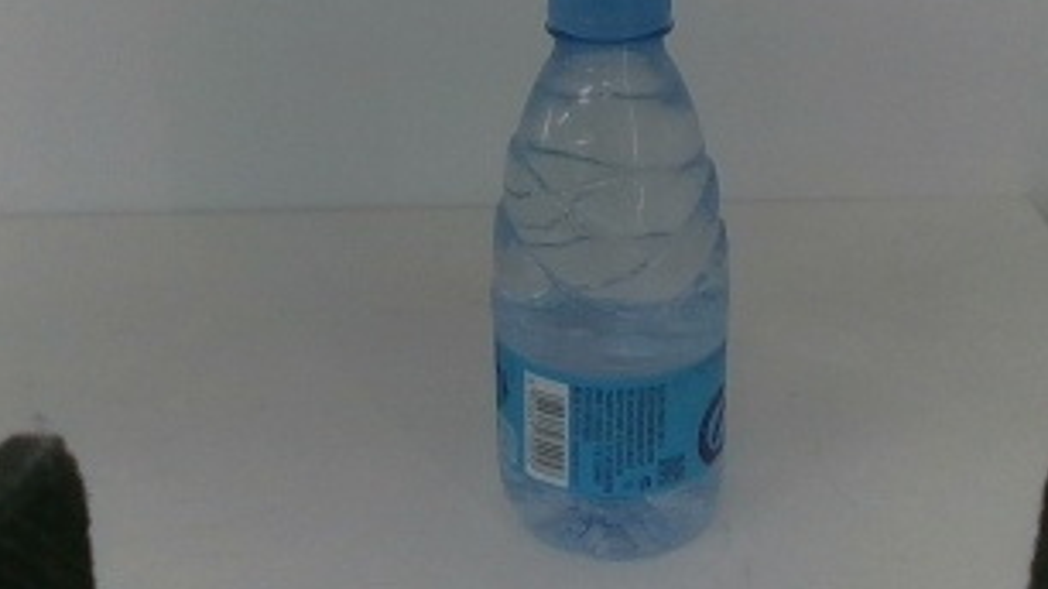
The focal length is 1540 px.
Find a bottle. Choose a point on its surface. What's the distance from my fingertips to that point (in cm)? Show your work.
Where the fingertips would meet: at (553, 566), depth ≈ 11.9 cm
Bottle: at (614, 265), depth ≈ 39.5 cm
Ahead = object depth - fingertip depth = 39.5 - 11.9 = 27.6 cm
Right of the fingertips ≈ 3.3 cm
Down from the fingertips ≈ -0.2 cm
Distance = √(ahead² + right² + down²) = √(27.6² + 3.3² + (-0.2)²) = 27.8 cm
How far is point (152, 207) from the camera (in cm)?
64.9
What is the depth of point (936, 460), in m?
0.47
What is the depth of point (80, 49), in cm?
62.2
